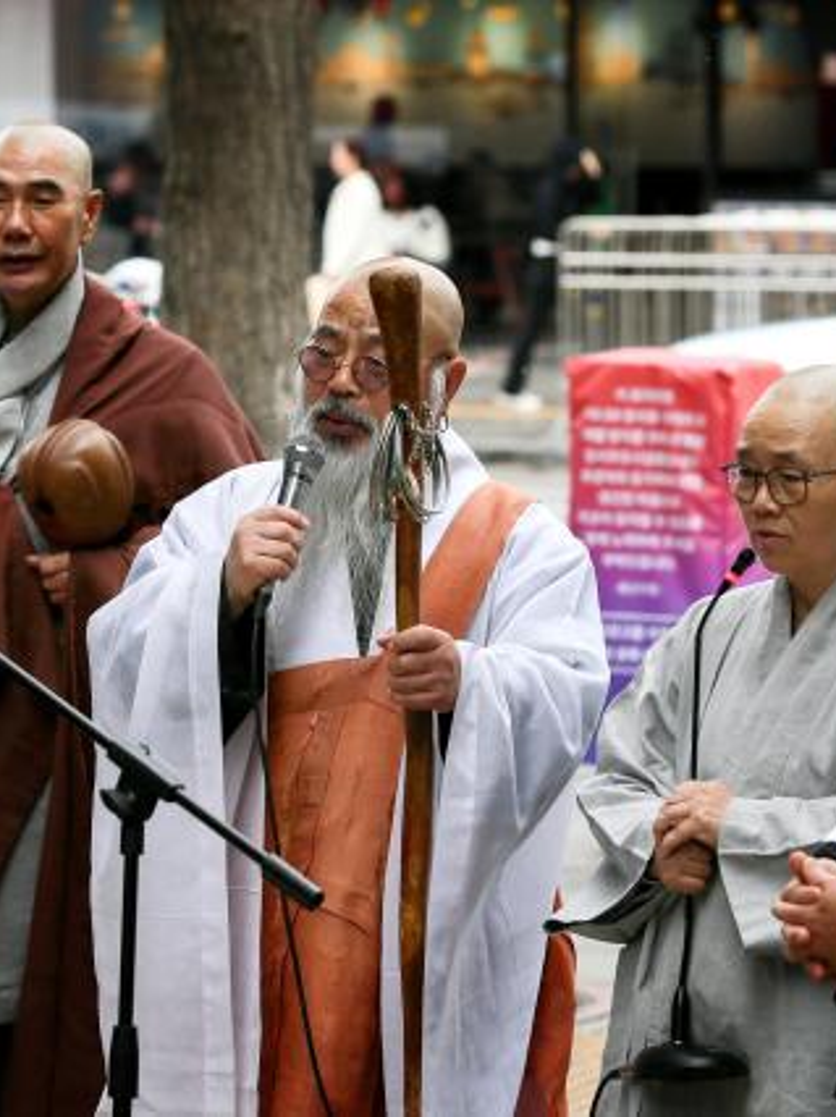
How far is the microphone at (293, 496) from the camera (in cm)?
463.3
